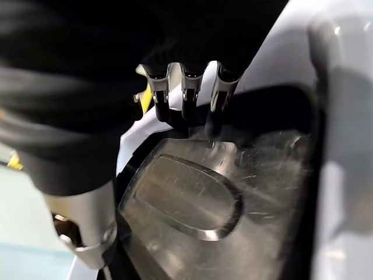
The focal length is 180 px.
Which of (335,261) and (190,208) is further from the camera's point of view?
(190,208)

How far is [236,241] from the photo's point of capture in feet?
0.524

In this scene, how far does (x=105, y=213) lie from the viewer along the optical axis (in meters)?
0.079

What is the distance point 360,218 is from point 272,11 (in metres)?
0.097

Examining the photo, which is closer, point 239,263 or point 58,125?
point 58,125

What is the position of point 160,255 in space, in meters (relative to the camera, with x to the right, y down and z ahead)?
(-0.019, 0.119, 0.207)

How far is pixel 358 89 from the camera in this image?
9.6 cm

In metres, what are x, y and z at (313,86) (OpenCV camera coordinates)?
(0.097, -0.045, 0.132)

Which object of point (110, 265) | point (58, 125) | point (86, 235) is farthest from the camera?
point (110, 265)

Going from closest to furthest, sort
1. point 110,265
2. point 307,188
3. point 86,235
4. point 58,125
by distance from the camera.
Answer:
point 58,125 < point 86,235 < point 307,188 < point 110,265

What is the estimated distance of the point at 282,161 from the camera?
0.521ft

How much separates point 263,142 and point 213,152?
6.1 centimetres

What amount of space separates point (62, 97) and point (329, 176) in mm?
124

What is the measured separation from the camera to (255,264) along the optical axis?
0.146m

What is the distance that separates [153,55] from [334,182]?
108mm

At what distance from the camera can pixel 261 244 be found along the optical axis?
147mm

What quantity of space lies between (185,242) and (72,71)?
192mm

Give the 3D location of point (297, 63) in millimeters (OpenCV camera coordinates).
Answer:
(90, -64, 138)

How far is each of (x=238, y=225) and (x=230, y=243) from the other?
1.7 centimetres

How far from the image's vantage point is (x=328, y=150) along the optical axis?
101mm

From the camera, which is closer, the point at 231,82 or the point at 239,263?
the point at 231,82

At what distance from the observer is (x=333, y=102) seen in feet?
0.346

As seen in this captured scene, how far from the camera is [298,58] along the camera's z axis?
0.136m
